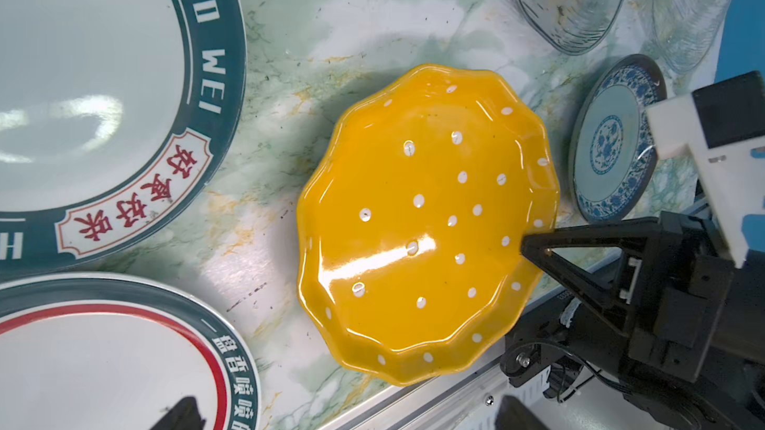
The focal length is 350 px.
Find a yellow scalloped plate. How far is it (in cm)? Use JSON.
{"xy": [427, 192], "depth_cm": 24.7}
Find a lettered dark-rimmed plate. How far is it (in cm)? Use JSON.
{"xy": [33, 55], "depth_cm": 14.7}
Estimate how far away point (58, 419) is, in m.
0.184
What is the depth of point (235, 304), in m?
0.215
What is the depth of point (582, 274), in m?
0.246
